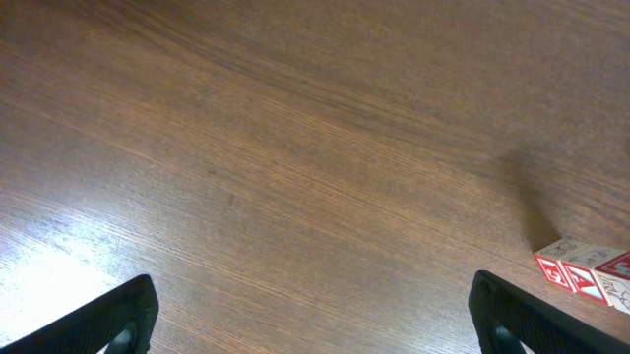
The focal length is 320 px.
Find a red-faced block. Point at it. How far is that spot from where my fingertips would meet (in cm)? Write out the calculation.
Where the fingertips would meet: at (312, 290), depth ≈ 9.5 cm
Red-faced block: at (563, 249), depth ≈ 27.2 cm
Forward = object depth - fingertip depth = 27.2 - 9.5 = 17.7 cm
Right of the fingertips ≈ 21.4 cm
Down from the fingertips ≈ 2.8 cm
Total distance = √(forward² + right² + down²) = √(17.7² + 21.4² + 2.8²) = 27.9 cm
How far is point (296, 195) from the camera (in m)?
0.297
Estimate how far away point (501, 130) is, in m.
0.294
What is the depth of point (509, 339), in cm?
8.2
